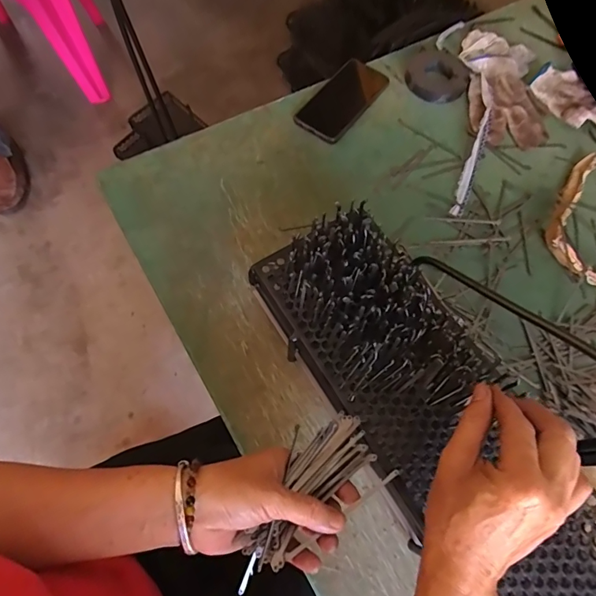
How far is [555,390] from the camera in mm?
472

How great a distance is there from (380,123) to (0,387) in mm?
1114

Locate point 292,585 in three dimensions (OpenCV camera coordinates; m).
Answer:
(-0.005, 0.286, 0.419)

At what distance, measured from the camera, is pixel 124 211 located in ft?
1.757

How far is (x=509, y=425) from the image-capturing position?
10.81 inches

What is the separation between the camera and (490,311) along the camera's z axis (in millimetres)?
513

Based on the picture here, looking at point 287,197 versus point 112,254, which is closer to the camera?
point 287,197

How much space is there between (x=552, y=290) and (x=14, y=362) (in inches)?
47.87

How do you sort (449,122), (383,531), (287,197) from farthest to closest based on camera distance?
(449,122) > (287,197) > (383,531)

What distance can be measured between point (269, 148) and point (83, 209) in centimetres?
92.4

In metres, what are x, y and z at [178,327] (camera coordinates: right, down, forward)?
(-0.139, 0.034, 0.487)

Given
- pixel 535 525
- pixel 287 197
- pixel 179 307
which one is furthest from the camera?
pixel 287 197

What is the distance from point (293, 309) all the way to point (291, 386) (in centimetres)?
10.2

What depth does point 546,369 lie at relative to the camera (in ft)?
1.591

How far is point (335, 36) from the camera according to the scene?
53.75 inches

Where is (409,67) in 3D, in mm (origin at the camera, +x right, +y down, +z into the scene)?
(180, -372, 679)

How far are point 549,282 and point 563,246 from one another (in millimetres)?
47

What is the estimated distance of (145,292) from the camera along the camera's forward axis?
1166 mm

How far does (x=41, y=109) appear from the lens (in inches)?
55.61

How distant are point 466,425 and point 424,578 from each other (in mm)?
99

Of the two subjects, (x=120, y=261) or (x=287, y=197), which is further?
(x=120, y=261)

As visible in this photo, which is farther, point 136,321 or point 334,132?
point 136,321

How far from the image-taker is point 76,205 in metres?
1.298
